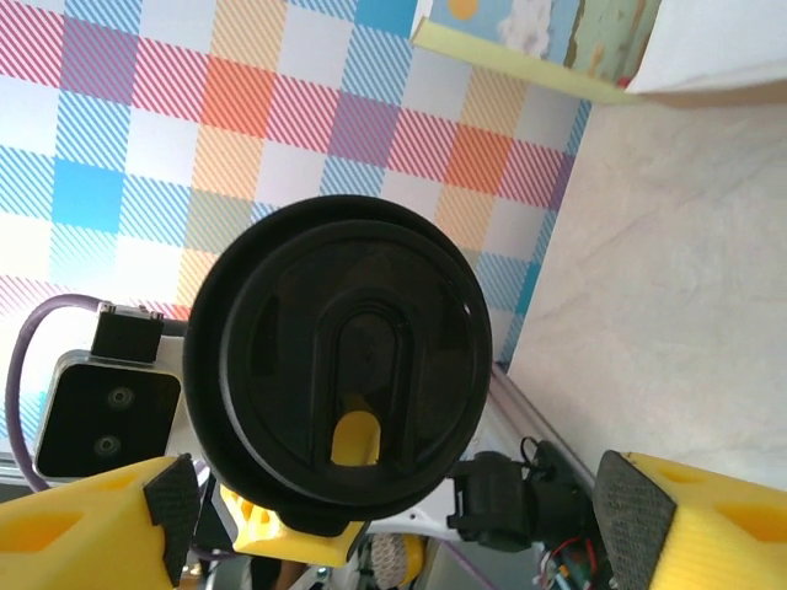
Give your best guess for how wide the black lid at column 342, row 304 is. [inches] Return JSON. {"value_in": 2.9}
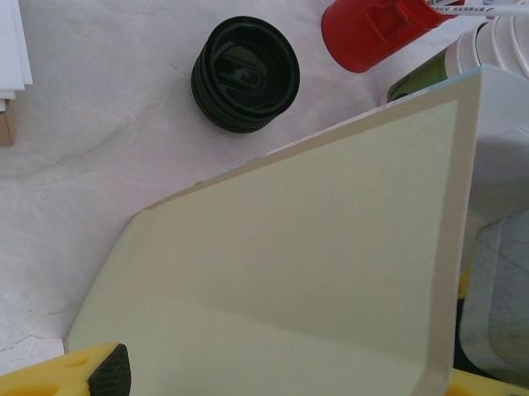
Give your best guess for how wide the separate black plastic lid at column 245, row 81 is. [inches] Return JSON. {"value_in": 3.5}
